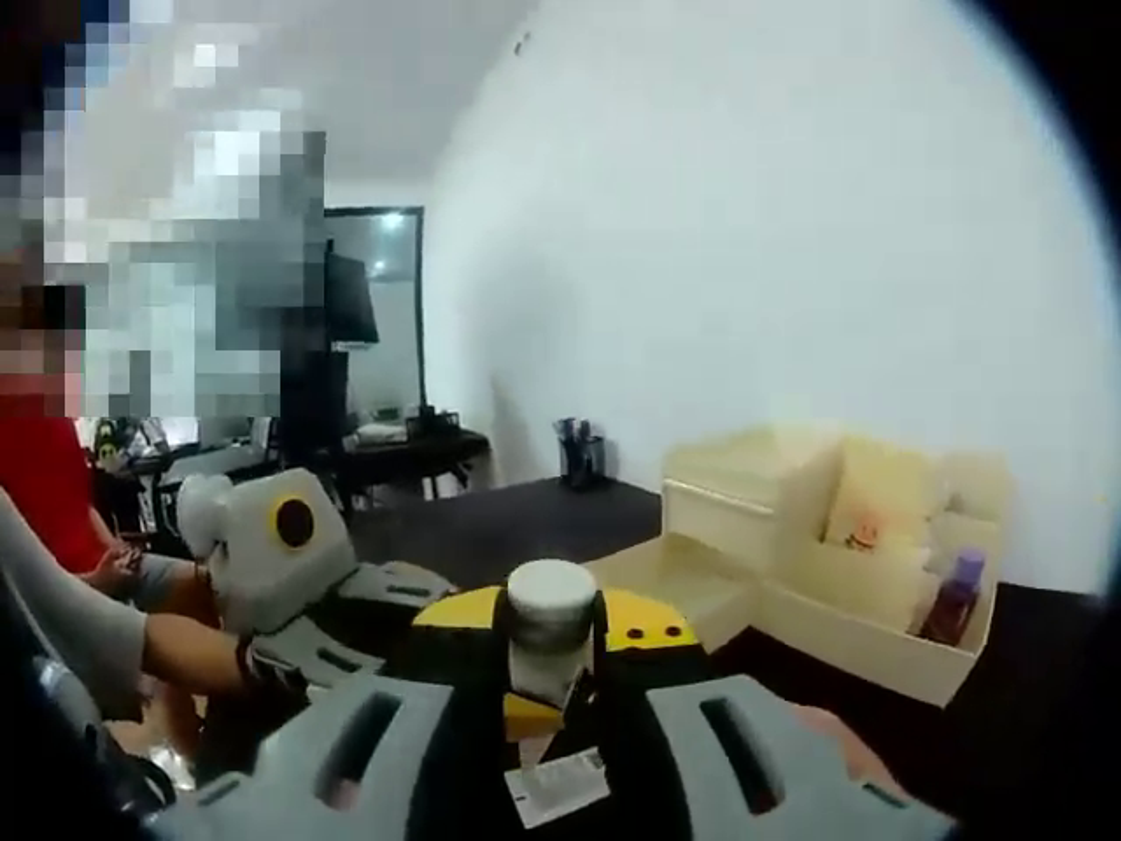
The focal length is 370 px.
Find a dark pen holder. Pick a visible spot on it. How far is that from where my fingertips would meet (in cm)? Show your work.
Where the fingertips would meet: pixel (587, 571), depth ≈ 12.8 cm
Dark pen holder: pixel (578, 452), depth ≈ 74.5 cm
Ahead = object depth - fingertip depth = 74.5 - 12.8 = 61.7 cm
Right of the fingertips ≈ 3.3 cm
Down from the fingertips ≈ 1.2 cm
Distance = √(ahead² + right² + down²) = √(61.7² + 3.3² + 1.2²) = 61.8 cm
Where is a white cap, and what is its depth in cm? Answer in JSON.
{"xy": [552, 617], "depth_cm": 9.6}
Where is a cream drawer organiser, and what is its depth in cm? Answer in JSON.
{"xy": [824, 508], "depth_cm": 29.5}
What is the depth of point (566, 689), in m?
0.106
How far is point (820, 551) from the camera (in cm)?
26.0
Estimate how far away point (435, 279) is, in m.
2.033
